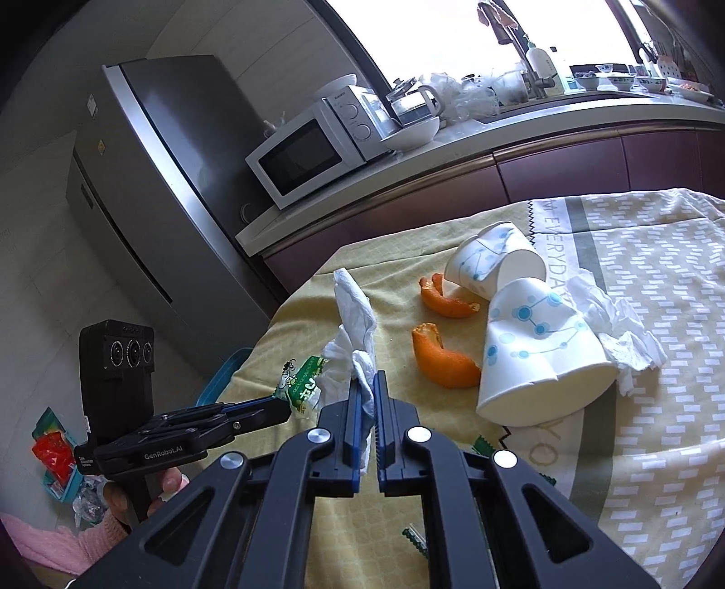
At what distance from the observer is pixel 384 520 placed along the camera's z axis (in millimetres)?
139

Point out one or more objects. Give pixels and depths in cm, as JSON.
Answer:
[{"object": "green wrapper", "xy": [302, 381], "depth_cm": 17.9}, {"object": "microwave", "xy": [317, 150], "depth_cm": 74.1}]

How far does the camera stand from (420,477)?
0.208 feet

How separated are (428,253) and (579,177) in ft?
1.495

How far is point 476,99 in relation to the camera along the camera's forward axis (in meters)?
0.714

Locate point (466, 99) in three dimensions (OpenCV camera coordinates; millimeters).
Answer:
(367, -769, 729)

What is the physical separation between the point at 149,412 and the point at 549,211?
18.25 inches

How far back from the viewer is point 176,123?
0.616 metres

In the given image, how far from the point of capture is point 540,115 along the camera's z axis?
0.389 meters

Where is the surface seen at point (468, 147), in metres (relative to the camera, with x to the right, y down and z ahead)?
(0.217, -0.346, 0.476)

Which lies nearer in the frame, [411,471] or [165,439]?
[411,471]

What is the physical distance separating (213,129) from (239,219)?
0.409 metres

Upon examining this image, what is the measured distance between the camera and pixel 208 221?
0.727m

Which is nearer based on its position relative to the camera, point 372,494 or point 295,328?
point 372,494

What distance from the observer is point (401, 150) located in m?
0.662

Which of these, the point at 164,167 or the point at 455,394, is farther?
the point at 164,167

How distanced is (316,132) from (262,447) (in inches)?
32.11

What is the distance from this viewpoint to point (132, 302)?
3.712 feet
